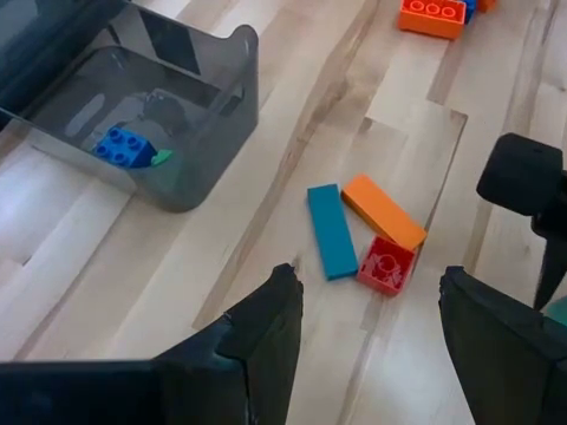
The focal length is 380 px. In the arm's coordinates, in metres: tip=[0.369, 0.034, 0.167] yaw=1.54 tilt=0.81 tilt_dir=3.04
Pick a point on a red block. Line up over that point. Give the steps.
Red block: at (388, 261)
Going straight down, the gripper lands at: (334, 354)
Gap right in the image ~ 0.037 m
Gap up in the image ~ 0.062 m
Image right, in the arm's axes = (cos(yaw), sin(yaw)) = (cos(1.54), sin(1.54)) = (0.031, 1.000)
Image up, in the arm's axes = (-sin(yaw), cos(yaw)) = (-1.000, 0.031)
Move = gap right * image right + gap up * image up = 0.037 * (0.031, 1.000) + 0.062 * (-1.000, 0.031) = (-0.061, 0.039) m
New position = tip + move = (0.369, 0.034) + (-0.061, 0.039) = (0.308, 0.073) m
Distance to move = sqrt((-0.061)**2 + 0.039**2) = 0.072 m
Lined up before moving (within 0.02 m)? 0.072 >= 0.02, so no
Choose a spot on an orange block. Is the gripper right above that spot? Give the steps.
Orange block: at (364, 196)
Going straight down, the gripper lands at: (334, 354)
Gap right in the image ~ 0.021 m
Gap up in the image ~ 0.116 m
Image right, in the arm's axes = (cos(yaw), sin(yaw)) = (cos(1.54), sin(1.54)) = (0.031, 1.000)
Image up, in the arm's axes = (-sin(yaw), cos(yaw)) = (-1.000, 0.031)
Move = gap right * image right + gap up * image up = 0.021 * (0.031, 1.000) + 0.116 * (-1.000, 0.031) = (-0.115, 0.025) m
New position = tip + move = (0.369, 0.034) + (-0.115, 0.025) = (0.254, 0.059) m
Distance to move = sqrt((-0.115)**2 + 0.025**2) = 0.118 m
Lined up (within 0.02 m)? 0.118 >= 0.02, so no
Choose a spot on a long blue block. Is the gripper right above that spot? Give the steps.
Long blue block: at (325, 202)
Going straight down, the gripper lands at: (334, 354)
Gap right in the image ~ -0.009 m
Gap up in the image ~ 0.110 m
Image right, in the arm's axes = (cos(yaw), sin(yaw)) = (cos(1.54), sin(1.54)) = (0.031, 1.000)
Image up, in the arm's axes = (-sin(yaw), cos(yaw)) = (-1.000, 0.031)
Move = gap right * image right + gap up * image up = -0.009 * (0.031, 1.000) + 0.110 * (-1.000, 0.031) = (-0.110, -0.006) m
New position = tip + move = (0.369, 0.034) + (-0.110, -0.006) = (0.259, 0.028) m
Distance to move = sqrt((-0.110)**2 + (-0.006)**2) = 0.110 m
Lined up (within 0.02 m)? 0.110 >= 0.02, so no
